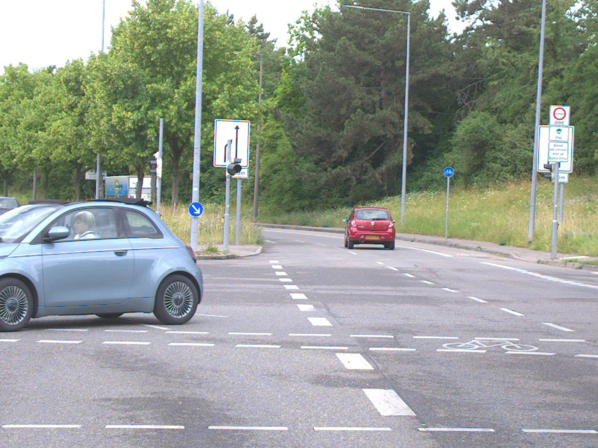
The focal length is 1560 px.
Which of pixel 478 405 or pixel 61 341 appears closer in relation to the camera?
pixel 478 405

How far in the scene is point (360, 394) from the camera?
12.2 m

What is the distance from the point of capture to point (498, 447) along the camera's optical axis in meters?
9.70

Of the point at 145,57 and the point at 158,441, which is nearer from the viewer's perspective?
the point at 158,441

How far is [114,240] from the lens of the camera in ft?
61.9

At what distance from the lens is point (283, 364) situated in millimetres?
14419

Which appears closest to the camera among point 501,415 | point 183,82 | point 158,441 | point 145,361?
point 158,441

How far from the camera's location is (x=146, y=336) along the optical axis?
1742 cm

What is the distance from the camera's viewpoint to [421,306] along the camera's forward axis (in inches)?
941

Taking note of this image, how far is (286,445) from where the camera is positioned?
9.58 meters

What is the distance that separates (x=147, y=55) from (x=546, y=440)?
54.0 meters

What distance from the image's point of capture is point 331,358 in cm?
1517

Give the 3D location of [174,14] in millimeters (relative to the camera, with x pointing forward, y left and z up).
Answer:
(62318, 4972, 8360)

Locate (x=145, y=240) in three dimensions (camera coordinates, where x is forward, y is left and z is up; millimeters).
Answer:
(18753, 1851, -196)

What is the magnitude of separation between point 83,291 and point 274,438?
8505 mm

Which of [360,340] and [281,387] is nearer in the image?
[281,387]

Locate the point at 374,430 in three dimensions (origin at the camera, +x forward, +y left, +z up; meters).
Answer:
(10.45, -0.51, -1.37)

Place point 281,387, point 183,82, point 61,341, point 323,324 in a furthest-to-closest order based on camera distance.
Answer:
point 183,82, point 323,324, point 61,341, point 281,387

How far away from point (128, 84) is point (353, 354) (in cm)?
4664

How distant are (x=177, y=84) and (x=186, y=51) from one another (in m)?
4.27

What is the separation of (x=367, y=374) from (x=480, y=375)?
3.29ft

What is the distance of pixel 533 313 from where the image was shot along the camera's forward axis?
2280cm

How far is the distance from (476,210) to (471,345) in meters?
60.8
